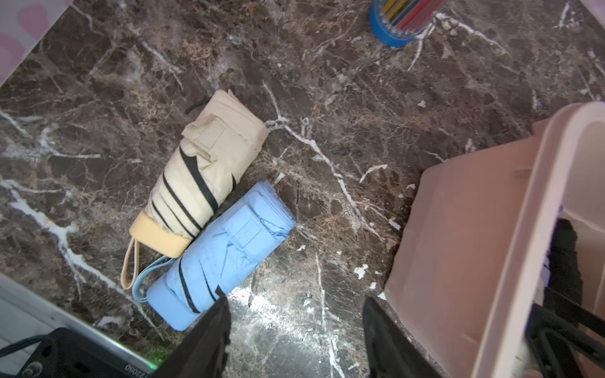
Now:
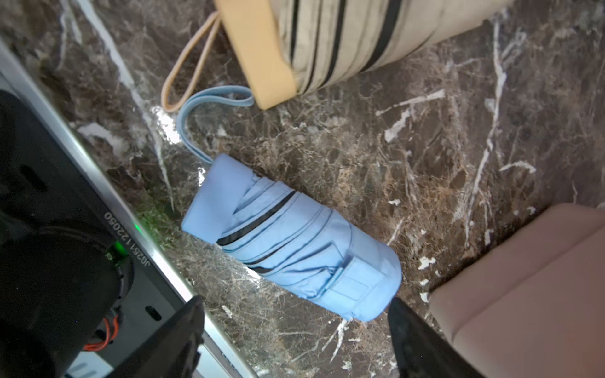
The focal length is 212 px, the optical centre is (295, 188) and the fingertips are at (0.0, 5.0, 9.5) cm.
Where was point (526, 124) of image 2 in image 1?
[352, 149]
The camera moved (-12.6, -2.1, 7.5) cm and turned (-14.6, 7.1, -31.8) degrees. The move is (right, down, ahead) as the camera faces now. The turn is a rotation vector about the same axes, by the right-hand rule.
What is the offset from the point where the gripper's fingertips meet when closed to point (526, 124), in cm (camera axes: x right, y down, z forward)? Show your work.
Same point in image 1: (352, 149)
Lens distortion: small
Without the rotation = (352, 149) rotated by (14.6, -7.1, 31.8) degrees = (355, 125)
Parallax in x = 355 - 526 = -171 px
Pixels from centre = 355 - 295 = 60 px
Depth = (focal length * move right - pixels from centre * move ahead) / parallax = (212 * (-12.6) - 60 * 7.5) / (-171) = (-2671.2 - 450) / (-171) = -3121.2 / (-171) = 18.3 cm
Right of the camera: about 20.0 cm
Down from the camera: about -5.2 cm
From the fingertips = (right, down, depth) - fingertips = (20.0, -5.2, 18.3) - (0.0, 5.0, 9.5) = (20.0, -10.2, 8.8) cm
Would closing now pinch that exact spot? no
